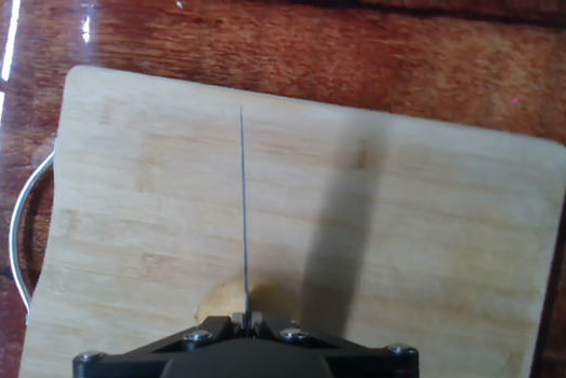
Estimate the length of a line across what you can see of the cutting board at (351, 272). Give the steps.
True span ≈ 32.8 cm
Edges: (50, 225), (542, 303)
Apparent span = √((542 - 50)² + (303 - 225)²) = 498 px
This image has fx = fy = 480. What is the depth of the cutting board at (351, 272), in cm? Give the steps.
Depth = focal length × true span / apparent span = 480 × 32.8 / 498 = 31.6 cm
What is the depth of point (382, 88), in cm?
33.4
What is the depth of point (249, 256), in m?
0.32
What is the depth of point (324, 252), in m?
0.32
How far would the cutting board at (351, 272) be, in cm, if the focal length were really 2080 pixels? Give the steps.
Depth = focal length × true span / apparent span = 2080 × 32.8 / 498 = 137.0 cm
